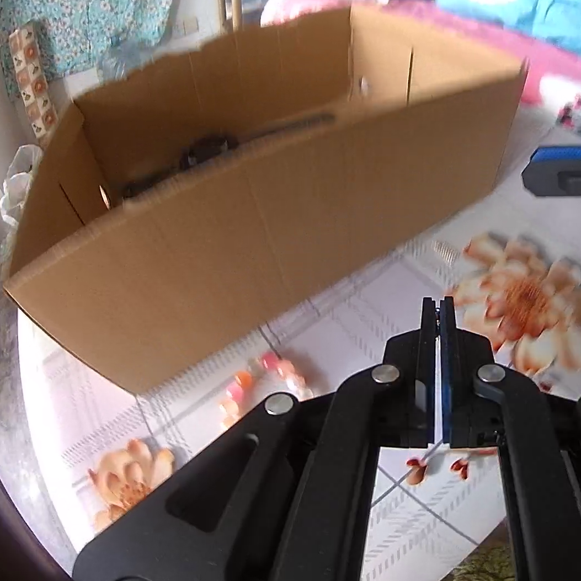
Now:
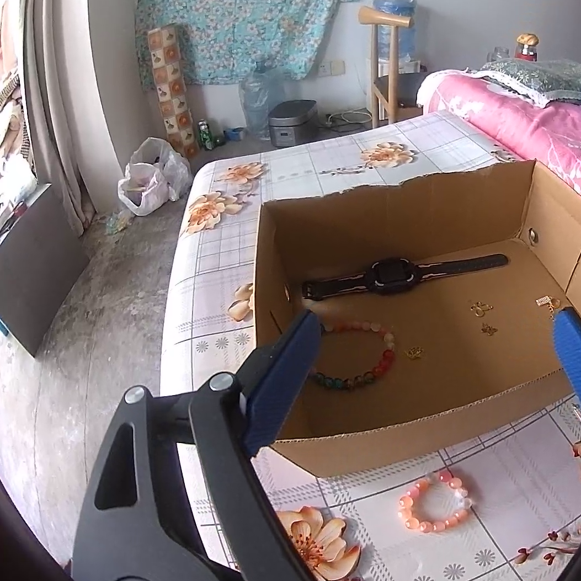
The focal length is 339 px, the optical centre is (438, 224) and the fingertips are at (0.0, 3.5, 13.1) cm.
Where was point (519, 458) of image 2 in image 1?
[371, 322]
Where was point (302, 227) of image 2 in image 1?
[109, 117]
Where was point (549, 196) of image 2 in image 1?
[369, 31]
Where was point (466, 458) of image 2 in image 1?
[298, 334]
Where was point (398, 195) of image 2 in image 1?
[201, 60]
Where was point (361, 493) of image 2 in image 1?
[181, 407]
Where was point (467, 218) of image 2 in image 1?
[283, 75]
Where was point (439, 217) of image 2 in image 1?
[252, 77]
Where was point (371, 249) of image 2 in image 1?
[184, 128]
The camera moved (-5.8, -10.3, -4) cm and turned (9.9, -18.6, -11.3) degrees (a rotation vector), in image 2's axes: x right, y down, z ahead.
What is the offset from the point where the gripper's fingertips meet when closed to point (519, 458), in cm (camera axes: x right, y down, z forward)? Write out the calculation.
Match in image 1: (371, 322)
Lens distortion: too large to triangulate
Depth: about 21.8 cm
Right of the camera: about 6.5 cm
Down from the camera: about 18.7 cm
From the fingertips = (right, down, depth) - fingertips = (6.5, 18.7, 21.8) - (0.0, 3.5, 13.1) = (6.5, 15.2, 8.7) cm
Between the fingers? no
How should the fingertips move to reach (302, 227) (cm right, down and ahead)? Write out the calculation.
Match in image 1: (109, 117)
Lens distortion: too large to triangulate
Depth: about 30.7 cm
Right of the camera: about -13.0 cm
Down from the camera: about 0.3 cm
From the fingertips = (right, down, depth) - fingertips = (-13.0, 0.3, 30.7) - (0.0, 3.5, 13.1) = (-13.0, -3.2, 17.6) cm
Between the fingers? no
